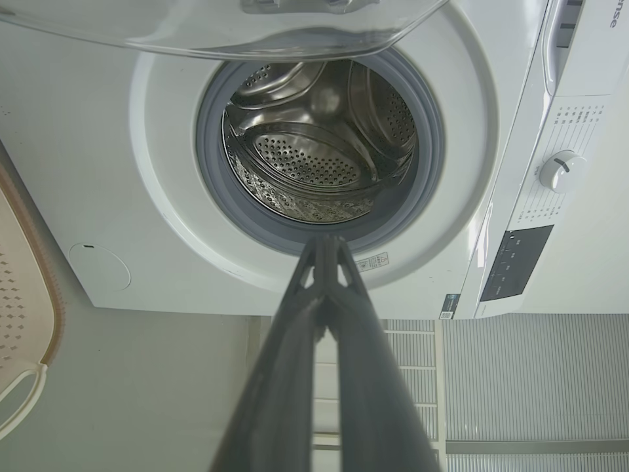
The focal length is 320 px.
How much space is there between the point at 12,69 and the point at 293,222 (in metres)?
0.425

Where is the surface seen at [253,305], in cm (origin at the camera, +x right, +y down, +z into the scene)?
(-11.2, 12.8, 60.8)

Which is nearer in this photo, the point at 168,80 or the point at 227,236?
the point at 168,80

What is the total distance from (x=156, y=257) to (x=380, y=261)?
0.379m

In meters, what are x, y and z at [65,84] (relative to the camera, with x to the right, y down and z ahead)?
(-0.314, -0.191, 0.404)

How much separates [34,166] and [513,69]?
0.664 m

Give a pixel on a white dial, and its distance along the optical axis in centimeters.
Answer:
(562, 171), 40.0 centimeters

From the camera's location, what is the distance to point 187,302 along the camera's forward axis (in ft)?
2.038

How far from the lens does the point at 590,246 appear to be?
0.527 m

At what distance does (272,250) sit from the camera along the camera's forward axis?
55.5cm

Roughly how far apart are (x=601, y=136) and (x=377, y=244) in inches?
13.77

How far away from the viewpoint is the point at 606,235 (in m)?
0.510

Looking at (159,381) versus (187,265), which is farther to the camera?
(159,381)

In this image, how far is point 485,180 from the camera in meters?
0.435

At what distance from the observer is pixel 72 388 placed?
0.649 metres

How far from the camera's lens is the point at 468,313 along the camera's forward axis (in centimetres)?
58.5

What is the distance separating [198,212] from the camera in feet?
1.696

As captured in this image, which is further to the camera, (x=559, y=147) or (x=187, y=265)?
(x=187, y=265)
